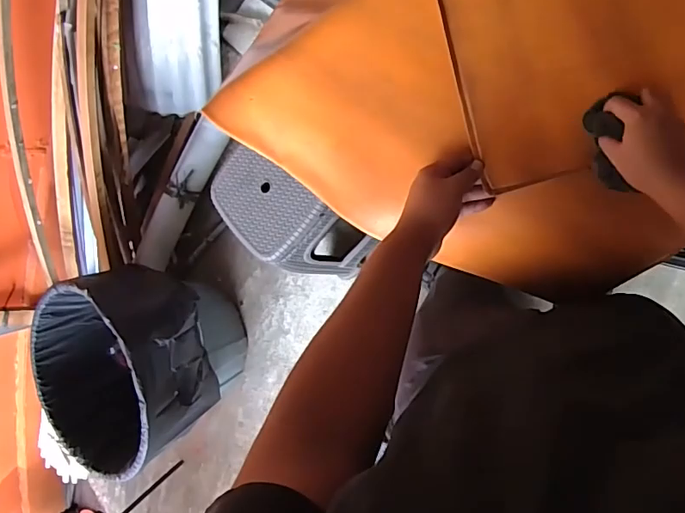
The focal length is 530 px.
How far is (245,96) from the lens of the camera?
2.497 feet

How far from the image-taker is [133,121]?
1.924 meters

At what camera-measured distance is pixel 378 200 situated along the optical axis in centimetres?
67.9

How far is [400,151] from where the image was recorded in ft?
2.142

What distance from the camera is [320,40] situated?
0.691 meters

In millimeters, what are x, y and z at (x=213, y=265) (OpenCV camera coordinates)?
(-476, 25, 1896)

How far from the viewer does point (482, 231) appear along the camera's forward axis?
2.134 ft

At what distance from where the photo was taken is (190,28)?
4.971 feet

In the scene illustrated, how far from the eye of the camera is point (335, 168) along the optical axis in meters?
0.703

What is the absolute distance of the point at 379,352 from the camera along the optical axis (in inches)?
19.38

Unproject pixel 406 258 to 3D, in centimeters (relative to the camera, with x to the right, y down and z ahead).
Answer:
(6.6, 0.3, 54.8)
